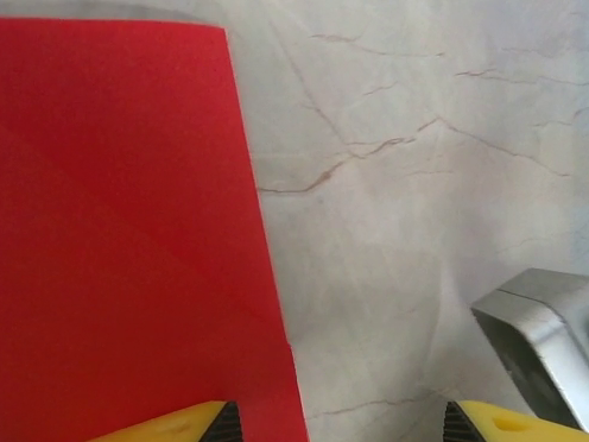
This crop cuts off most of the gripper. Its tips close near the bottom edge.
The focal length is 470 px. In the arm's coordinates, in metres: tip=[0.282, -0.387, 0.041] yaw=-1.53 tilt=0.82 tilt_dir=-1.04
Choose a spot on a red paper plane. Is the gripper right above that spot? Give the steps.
Red paper plane: at (107, 259)
Going straight down, the gripper lands at: (294, 401)
Gap right in the picture ≈ -0.038 m
Gap up in the picture ≈ 0.036 m
Picture right, in the arm's axes = (cos(yaw), sin(yaw)) = (cos(-1.53), sin(-1.53)) = (0.041, -0.999)
Picture up, in the arm's axes = (-sin(yaw), cos(yaw)) = (0.999, 0.041)
Move = gap right × picture right + gap up × picture up = -0.038 × (0.041, -0.999) + 0.036 × (0.999, 0.041) = (0.034, 0.039) m
Goal = tip + move = (0.282, -0.387) + (0.034, 0.039) = (0.316, -0.348) m
Length of the move = √(0.034² + 0.039²) = 0.052 m
Lined up (within 0.02 m)? 0.052 ≥ 0.02, so no
